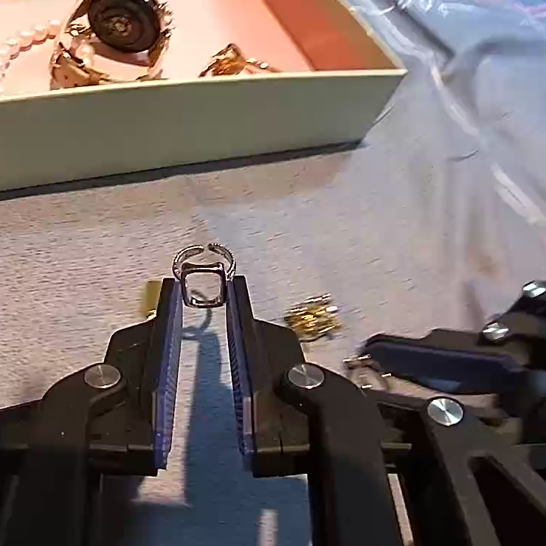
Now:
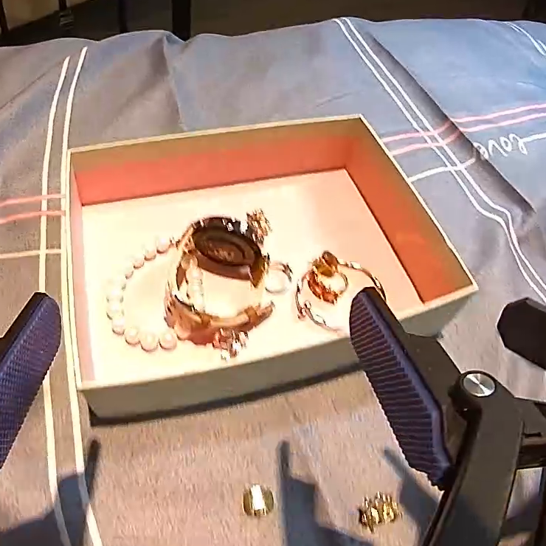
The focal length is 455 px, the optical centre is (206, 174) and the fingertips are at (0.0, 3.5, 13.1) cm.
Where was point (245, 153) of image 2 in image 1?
out of view
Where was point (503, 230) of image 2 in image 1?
[424, 66]
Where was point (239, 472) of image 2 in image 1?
[127, 259]
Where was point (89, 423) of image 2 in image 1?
out of view
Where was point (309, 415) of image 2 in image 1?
[216, 198]
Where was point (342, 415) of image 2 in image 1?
[262, 201]
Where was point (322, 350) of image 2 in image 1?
[223, 87]
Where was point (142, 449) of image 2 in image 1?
[9, 227]
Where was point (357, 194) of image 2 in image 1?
[268, 13]
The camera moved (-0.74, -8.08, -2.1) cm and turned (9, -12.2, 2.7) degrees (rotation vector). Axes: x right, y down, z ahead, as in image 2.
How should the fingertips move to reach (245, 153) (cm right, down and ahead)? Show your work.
Same point in image 1: out of view, so can't triangulate
Estimated depth ≈ 29.7 cm
Right of the camera = (x - centre x) × depth / focal length = (245 - 206) × 29.7 / 455 = 2.5 cm
Down from the camera = (y - centre y) × depth / focal length = (153 - 174) × 29.7 / 455 = -1.4 cm
From the fingertips = (right, down, depth) - fingertips = (2.5, -1.4, 29.7) - (0.0, 3.5, 13.1) = (2.5, -4.9, 16.6) cm
Would closing now pinch that exact spot? no
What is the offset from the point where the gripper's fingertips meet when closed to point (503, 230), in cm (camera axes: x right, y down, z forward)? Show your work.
Same point in image 1: (424, 66)
Lens distortion: too large to triangulate
Estimated depth ≈ 27.0 cm
Right of the camera ≈ 21.0 cm
Down from the camera ≈ 4.0 cm
From the fingertips = (right, down, depth) - fingertips = (21.0, 4.0, 27.0) - (0.0, 3.5, 13.1) = (21.0, 0.5, 13.9) cm
Would closing now pinch that exact spot? no
